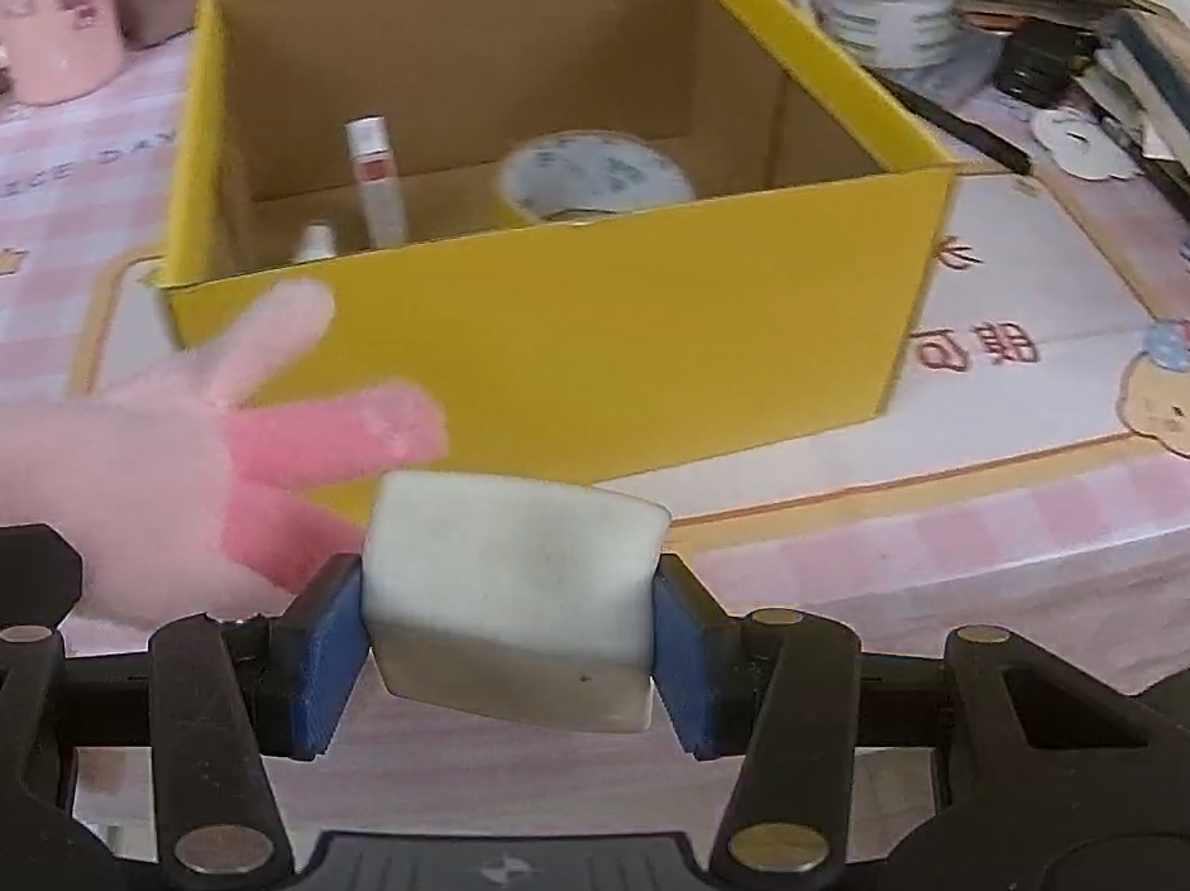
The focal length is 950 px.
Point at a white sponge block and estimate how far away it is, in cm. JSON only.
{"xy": [506, 595], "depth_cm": 13.3}
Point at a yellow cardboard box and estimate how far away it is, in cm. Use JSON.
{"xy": [737, 316], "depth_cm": 28.9}
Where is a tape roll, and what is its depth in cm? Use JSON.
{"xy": [569, 173], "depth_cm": 43.3}
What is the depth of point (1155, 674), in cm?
38.4
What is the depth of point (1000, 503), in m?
0.32
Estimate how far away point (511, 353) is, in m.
0.28
